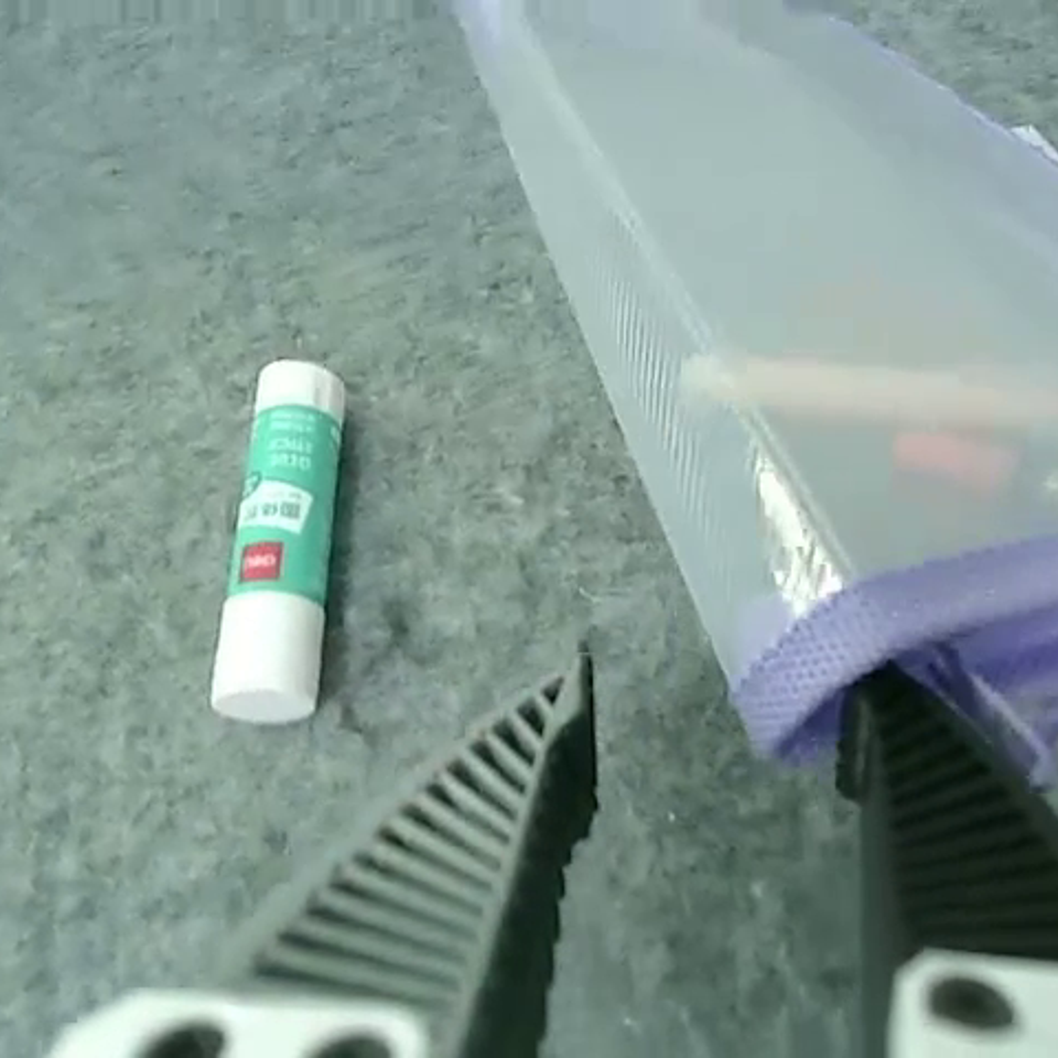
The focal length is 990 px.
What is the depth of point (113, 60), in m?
0.328
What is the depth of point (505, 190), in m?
0.278
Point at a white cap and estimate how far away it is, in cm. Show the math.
Position in the image: (272, 629)
Edges: (262, 721), (273, 594)
Size in pixels = sqrt((273 - 262)^2 + (721 - 594)^2) = 127 px
Actual size ≈ 2.6 cm
Distance from the camera = focal length * actual size / size in pixels = 990 * 2.6 / 127 = 20.3 cm
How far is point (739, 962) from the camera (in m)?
0.176
